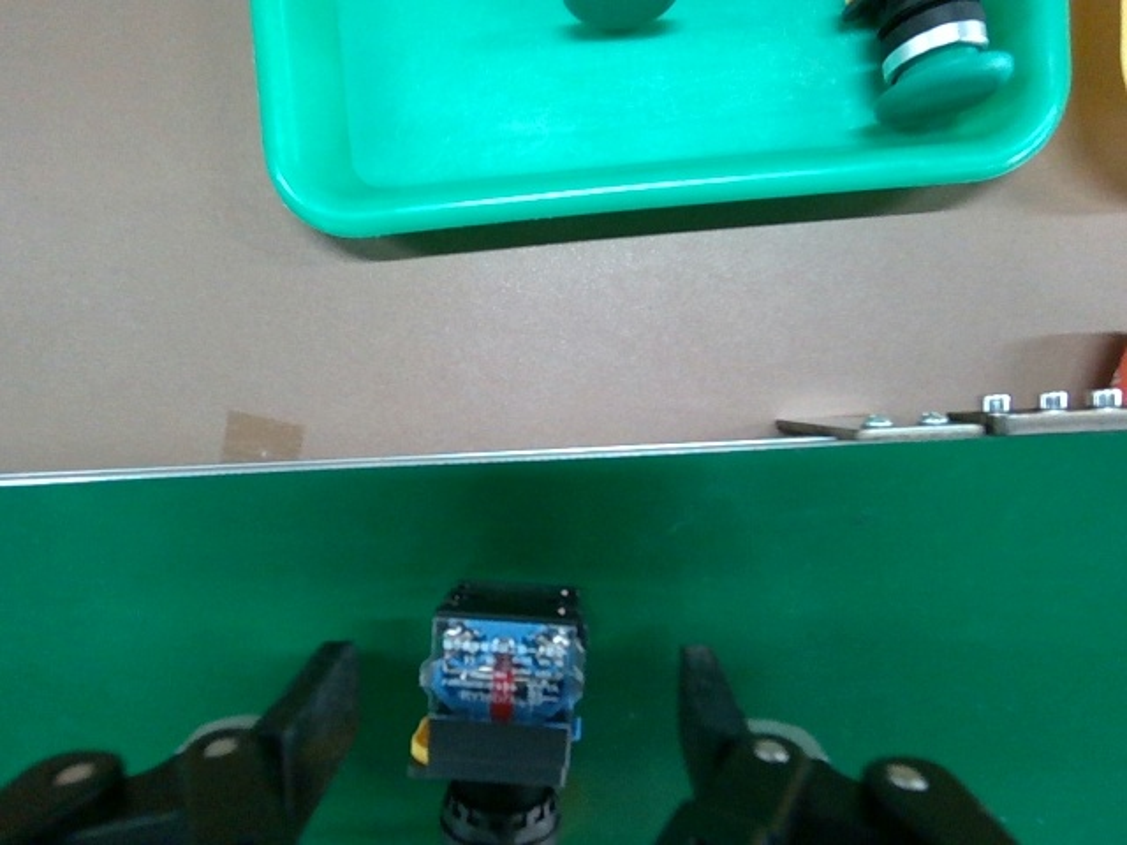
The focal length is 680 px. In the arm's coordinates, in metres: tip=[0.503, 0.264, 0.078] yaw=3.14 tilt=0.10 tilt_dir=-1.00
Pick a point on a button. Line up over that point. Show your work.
Button: at (502, 678)
Spot straight below the gripper: (523, 673)
Offset right in the picture ≈ -0.002 m
Offset up in the picture ≈ 0.008 m
Picture right, in the arm's axes = (cos(yaw), sin(yaw)) = (cos(3.14), sin(3.14)) = (-1.000, 0.002)
Picture up, in the arm's axes = (-sin(yaw), cos(yaw)) = (-0.002, -1.000)
Move = offset right × picture right + offset up × picture up = -0.002 × (-1.000, 0.002) + 0.008 × (-0.002, -1.000) = (0.002, -0.008) m
Goal = tip + move = (0.503, 0.264) + (0.002, -0.008) = (0.505, 0.256) m
Length of the move = √(0.002² + (-0.008)²) = 0.008 m
Lined up before moving (within 0.02 m)? 0.008 < 0.02, so yes
